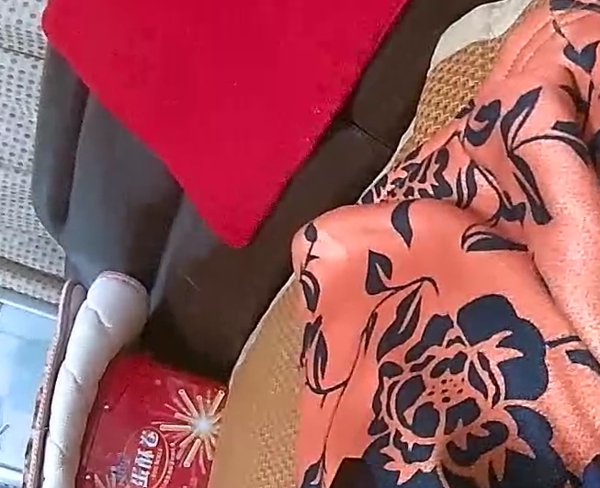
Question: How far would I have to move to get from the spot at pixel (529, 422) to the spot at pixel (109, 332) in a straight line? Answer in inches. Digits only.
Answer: 29.6

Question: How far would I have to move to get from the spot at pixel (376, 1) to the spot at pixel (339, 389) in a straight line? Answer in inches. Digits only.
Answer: 13.7

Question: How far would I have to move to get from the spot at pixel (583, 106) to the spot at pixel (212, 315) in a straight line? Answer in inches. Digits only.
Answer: 27.7

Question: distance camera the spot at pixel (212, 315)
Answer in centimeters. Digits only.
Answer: 82.0

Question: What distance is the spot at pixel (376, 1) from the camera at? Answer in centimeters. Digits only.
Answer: 44.9

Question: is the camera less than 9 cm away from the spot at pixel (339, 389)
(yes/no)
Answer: no

